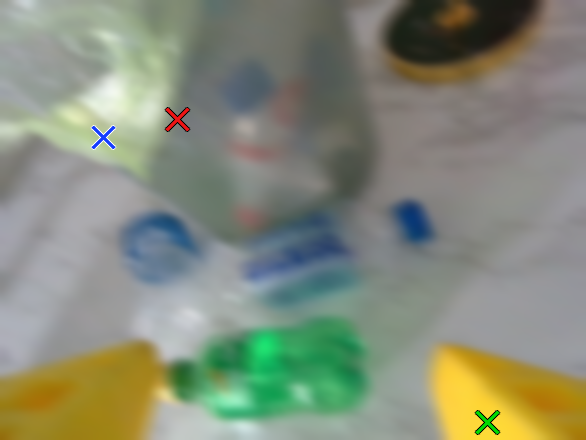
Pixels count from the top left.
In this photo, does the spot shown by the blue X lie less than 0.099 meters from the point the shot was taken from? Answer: nope
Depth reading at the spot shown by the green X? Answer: Roughly 0.068 meters.
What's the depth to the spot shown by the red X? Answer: 0.191 meters from the camera.
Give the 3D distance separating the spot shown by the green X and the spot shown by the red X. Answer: Around 0.183 meters.
